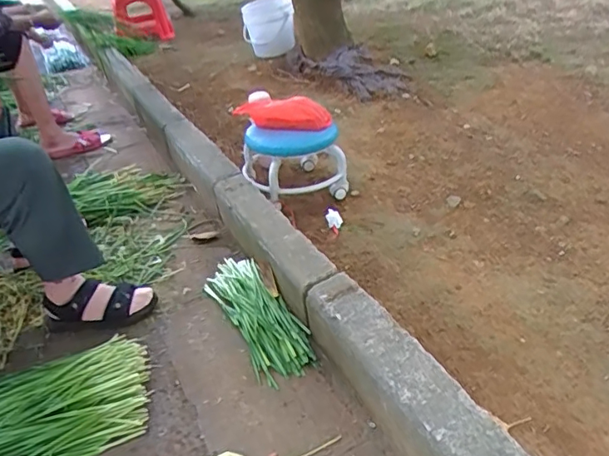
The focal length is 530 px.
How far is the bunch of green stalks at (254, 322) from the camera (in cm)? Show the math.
Endpoints: (225, 258), (296, 376)
True size ≈ 28.0 cm
Size in pixels = sqrt((296 - 225)^2 + (376 - 258)^2) = 138 px
Distance from the camera = focal length * true size / size in pixels = 530 * 28.0 / 138 = 107.5 cm
